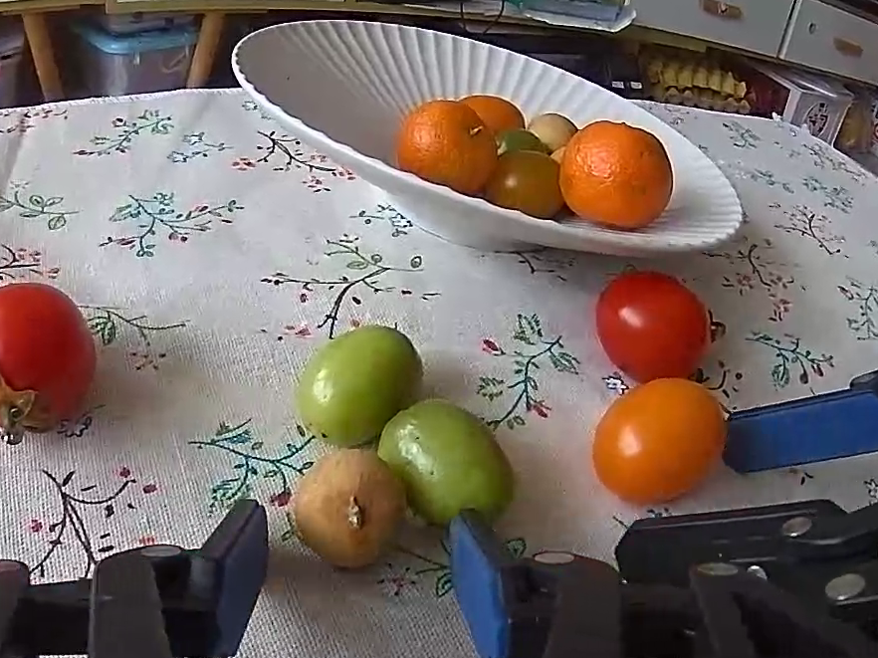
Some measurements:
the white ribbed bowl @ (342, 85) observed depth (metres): 0.31
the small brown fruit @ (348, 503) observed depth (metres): 0.15
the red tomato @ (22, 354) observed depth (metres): 0.16
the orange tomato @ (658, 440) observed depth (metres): 0.17
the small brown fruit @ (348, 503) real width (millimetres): 23
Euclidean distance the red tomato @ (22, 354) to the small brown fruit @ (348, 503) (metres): 0.08
